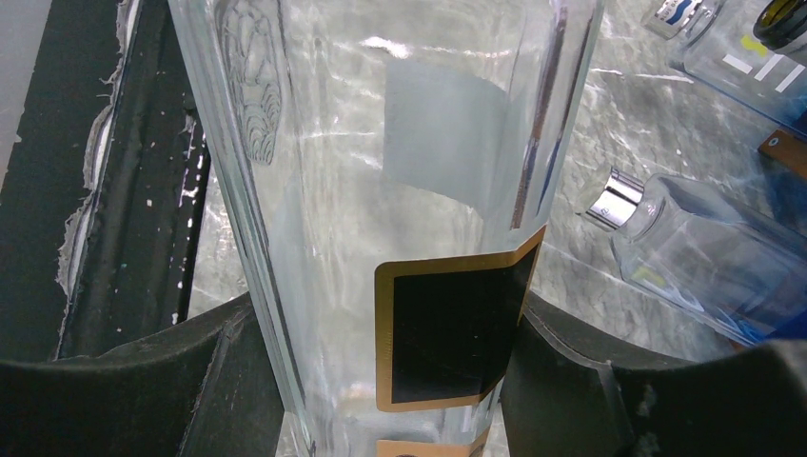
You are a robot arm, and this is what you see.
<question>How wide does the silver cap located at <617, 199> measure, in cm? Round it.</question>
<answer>Around 3 centimetres.</answer>
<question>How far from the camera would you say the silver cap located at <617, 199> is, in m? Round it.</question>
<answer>Around 0.22 metres.</answer>
